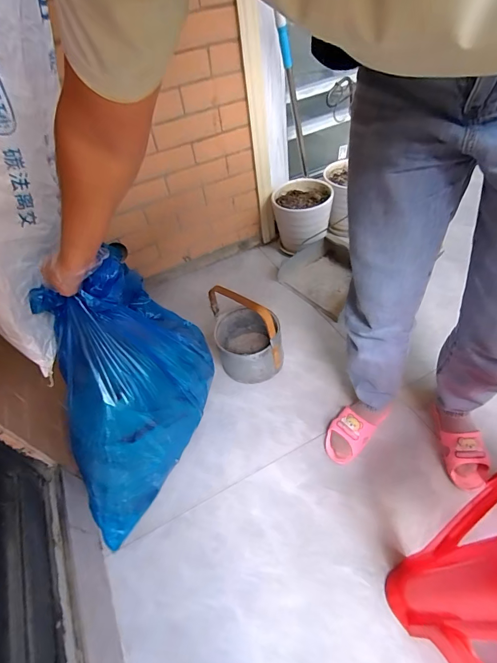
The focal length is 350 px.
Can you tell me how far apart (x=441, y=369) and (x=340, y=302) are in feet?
1.67

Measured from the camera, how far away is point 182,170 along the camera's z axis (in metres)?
1.11

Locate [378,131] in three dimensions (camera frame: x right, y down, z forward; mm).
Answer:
(165, -250, 445)

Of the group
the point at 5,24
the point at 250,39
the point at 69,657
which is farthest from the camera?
the point at 250,39

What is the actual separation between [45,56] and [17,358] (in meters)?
0.57

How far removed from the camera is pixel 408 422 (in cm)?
81.1

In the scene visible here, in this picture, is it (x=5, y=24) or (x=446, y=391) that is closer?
(x=5, y=24)

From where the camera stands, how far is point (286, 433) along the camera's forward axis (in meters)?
0.86

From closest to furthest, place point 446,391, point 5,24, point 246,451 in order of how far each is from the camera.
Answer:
point 5,24
point 446,391
point 246,451

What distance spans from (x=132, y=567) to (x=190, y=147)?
3.621ft

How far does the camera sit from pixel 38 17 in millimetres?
481

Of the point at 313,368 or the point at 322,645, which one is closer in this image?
the point at 322,645

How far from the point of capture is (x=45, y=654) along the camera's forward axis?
50.5cm

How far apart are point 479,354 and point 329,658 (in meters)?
0.58

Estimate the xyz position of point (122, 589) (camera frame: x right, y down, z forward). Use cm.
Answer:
(-24.8, 51.3, 67.1)

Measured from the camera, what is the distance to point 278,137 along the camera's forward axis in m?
1.27

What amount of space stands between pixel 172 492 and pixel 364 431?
1.534 feet

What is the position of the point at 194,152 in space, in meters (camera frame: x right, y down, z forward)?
(-0.161, -0.539, 1.093)

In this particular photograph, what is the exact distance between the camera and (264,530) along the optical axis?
0.72 metres

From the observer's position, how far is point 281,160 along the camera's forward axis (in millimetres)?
1330

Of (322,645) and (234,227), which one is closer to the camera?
(322,645)

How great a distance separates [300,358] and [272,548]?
50.2cm

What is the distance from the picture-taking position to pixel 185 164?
1.10 m
